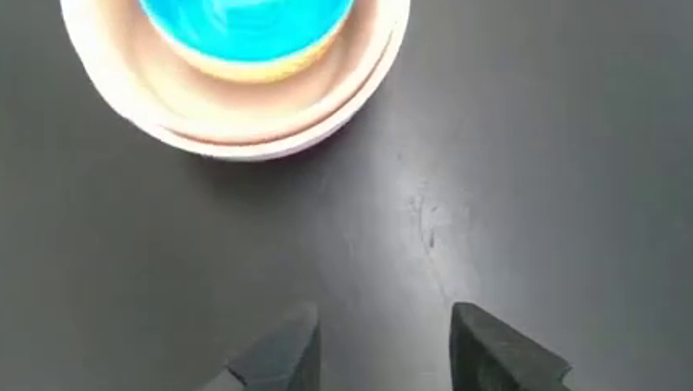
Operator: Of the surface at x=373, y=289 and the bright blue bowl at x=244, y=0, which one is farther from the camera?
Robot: the surface at x=373, y=289
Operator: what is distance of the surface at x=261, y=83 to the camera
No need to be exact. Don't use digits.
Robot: thirty-one centimetres
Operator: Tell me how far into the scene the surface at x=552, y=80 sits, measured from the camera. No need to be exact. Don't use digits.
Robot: forty-two centimetres
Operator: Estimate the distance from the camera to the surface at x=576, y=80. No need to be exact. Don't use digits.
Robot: forty-two centimetres
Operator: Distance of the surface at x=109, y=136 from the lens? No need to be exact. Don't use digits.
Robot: thirty-nine centimetres
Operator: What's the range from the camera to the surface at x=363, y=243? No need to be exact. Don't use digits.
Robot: thirty-eight centimetres
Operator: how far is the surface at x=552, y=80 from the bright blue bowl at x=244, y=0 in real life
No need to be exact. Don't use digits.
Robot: twenty-four centimetres
